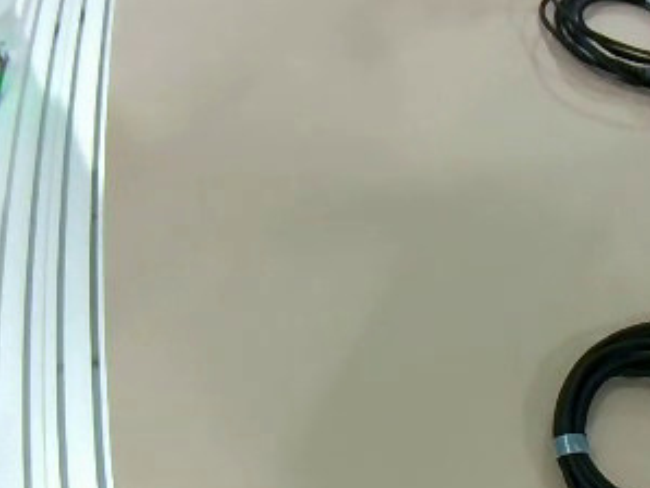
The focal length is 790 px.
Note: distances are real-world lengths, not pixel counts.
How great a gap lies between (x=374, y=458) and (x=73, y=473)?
0.272 m

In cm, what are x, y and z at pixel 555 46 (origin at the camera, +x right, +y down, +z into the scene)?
(17.9, -16.3, 60.1)

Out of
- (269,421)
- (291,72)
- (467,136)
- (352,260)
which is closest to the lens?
(269,421)

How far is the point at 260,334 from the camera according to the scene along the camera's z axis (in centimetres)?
45.4

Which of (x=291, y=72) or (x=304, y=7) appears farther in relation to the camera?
(x=304, y=7)

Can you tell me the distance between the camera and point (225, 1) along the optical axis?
0.644 m

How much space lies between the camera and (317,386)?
0.432 m

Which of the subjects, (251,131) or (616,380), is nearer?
(616,380)

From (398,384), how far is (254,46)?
308mm

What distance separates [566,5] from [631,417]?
35.8 centimetres

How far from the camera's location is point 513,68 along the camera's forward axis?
58.5 cm

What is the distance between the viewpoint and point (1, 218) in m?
0.709

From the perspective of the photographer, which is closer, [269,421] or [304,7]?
[269,421]

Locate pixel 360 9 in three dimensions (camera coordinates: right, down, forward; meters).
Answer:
(0.025, -0.194, 0.631)

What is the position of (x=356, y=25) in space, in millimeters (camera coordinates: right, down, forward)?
(22, -177, 618)

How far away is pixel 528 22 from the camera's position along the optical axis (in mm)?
619

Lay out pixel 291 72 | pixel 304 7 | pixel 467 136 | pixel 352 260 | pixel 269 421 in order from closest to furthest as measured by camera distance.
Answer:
pixel 269 421 → pixel 352 260 → pixel 467 136 → pixel 291 72 → pixel 304 7

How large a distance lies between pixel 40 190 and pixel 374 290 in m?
0.406

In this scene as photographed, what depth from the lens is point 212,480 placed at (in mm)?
402

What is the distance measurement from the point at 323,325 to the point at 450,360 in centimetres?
7.6

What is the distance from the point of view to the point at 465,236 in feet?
1.609

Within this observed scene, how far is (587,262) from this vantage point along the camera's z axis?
47.6 centimetres

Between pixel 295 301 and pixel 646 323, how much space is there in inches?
8.25
